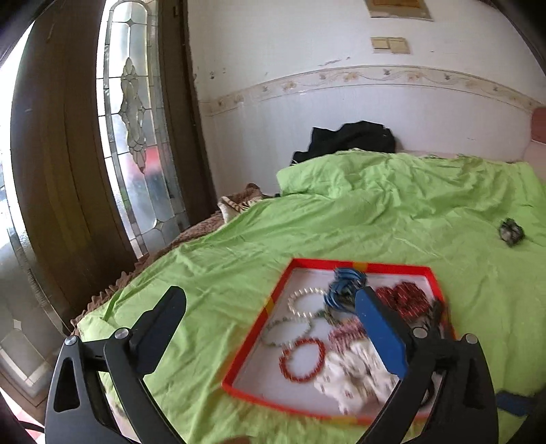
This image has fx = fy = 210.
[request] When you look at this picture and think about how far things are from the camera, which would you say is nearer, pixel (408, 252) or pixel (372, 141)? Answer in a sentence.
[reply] Comparing pixel (408, 252) with pixel (372, 141), the nearer to the camera is pixel (408, 252).
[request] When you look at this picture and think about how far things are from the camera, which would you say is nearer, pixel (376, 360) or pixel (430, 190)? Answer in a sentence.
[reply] Comparing pixel (376, 360) with pixel (430, 190), the nearer to the camera is pixel (376, 360).
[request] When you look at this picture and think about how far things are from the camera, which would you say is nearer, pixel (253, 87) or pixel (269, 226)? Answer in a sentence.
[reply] Comparing pixel (253, 87) with pixel (269, 226), the nearer to the camera is pixel (269, 226).
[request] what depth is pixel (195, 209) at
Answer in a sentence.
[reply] Relative to the camera, pixel (195, 209) sits at a depth of 1097 millimeters.
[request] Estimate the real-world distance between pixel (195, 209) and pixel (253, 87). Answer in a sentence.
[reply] The Euclidean distance from pixel (195, 209) to pixel (253, 87) measures 731 millimeters.
